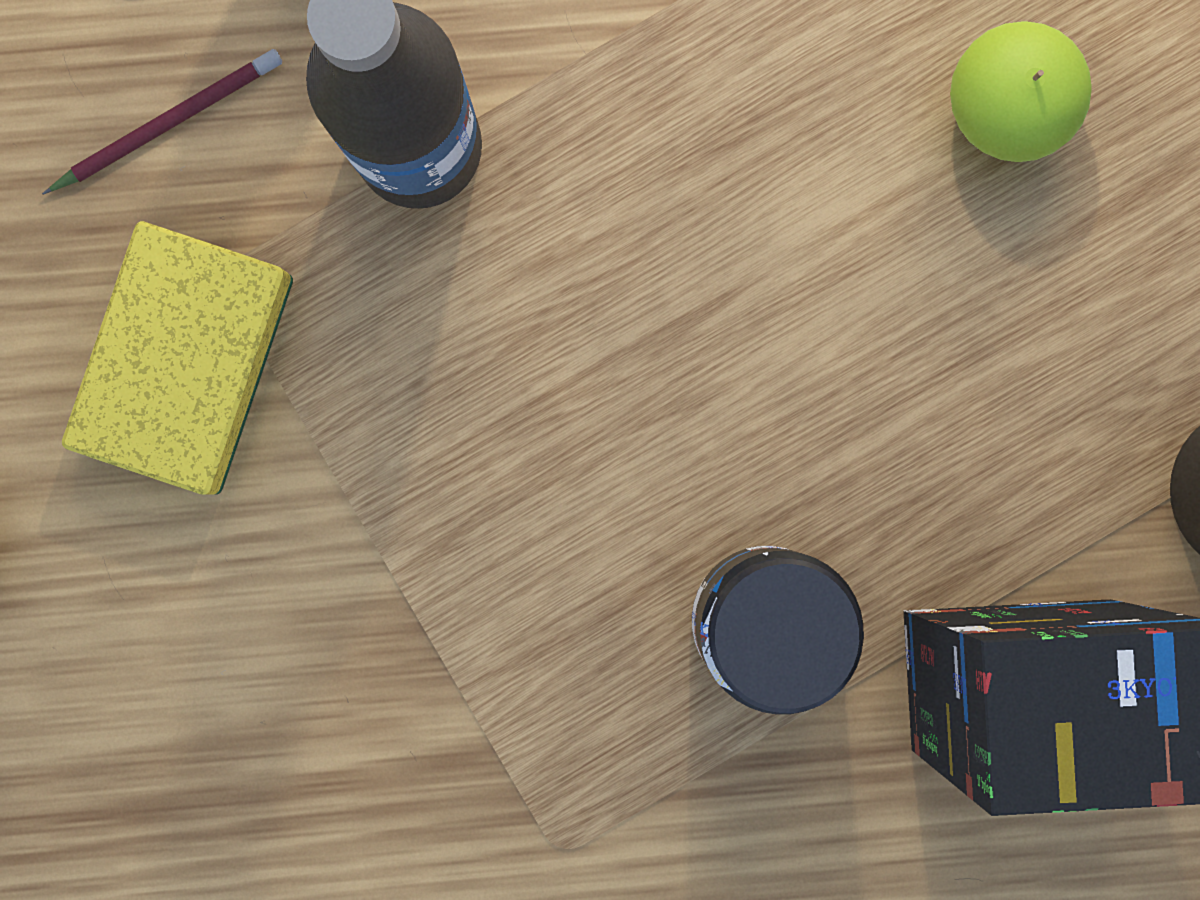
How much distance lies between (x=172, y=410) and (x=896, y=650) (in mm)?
347

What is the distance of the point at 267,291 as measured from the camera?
2.721 feet

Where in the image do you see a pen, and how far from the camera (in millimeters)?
(168,120), 855 millimeters

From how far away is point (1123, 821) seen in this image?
2.806 ft

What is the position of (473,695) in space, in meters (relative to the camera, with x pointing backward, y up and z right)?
(-0.855, -0.113, -0.058)

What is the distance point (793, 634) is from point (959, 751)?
8.0 centimetres

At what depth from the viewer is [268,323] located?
83.5 cm

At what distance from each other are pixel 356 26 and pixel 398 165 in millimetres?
122

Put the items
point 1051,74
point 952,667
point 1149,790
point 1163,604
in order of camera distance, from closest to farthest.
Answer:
1. point 1149,790
2. point 952,667
3. point 1051,74
4. point 1163,604

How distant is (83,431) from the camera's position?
2.716 feet

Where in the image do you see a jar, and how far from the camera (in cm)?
(777, 629), 75.6 cm

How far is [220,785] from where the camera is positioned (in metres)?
0.856

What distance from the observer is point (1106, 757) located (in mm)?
680

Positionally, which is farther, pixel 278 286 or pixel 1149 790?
pixel 278 286

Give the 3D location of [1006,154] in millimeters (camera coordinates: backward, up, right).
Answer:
(-826, 132, 181)

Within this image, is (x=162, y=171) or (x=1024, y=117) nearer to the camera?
(x=1024, y=117)

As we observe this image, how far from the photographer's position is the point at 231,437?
83.8cm

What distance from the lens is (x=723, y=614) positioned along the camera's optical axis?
756 mm

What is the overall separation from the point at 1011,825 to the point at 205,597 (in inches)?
15.23
